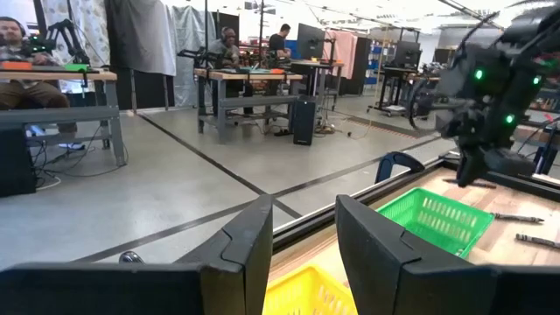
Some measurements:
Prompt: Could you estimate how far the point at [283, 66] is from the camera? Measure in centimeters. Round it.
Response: 423 centimeters.

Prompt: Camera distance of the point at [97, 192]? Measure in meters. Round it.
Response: 2.21 meters.

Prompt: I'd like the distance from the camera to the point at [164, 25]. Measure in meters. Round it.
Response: 4.19 meters.

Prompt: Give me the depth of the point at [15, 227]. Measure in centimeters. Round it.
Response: 174 centimeters.

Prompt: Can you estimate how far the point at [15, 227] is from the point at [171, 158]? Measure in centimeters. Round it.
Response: 141 centimeters.

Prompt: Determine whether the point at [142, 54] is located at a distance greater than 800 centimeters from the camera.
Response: No.

